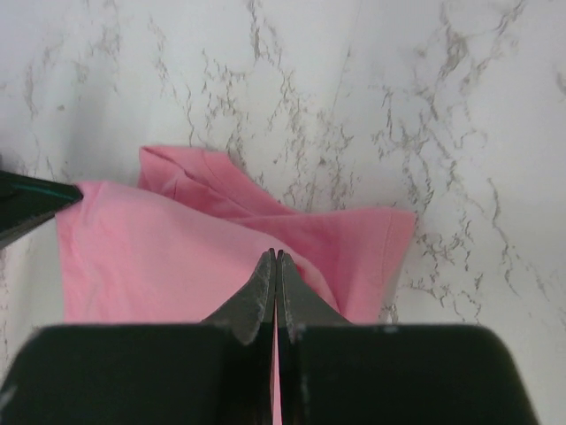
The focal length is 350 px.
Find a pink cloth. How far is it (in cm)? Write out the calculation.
Position in the image: (138, 254)
Opposite edges: (58, 234), (411, 234)
Apparent span = 411 − 58 = 353 px
True span ≈ 25.8 cm
Distance = focal length × true span / apparent span = 350 × 25.8 / 353 = 25.6 cm
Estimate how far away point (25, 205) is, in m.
0.243
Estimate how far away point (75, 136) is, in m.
0.350
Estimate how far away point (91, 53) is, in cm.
35.5
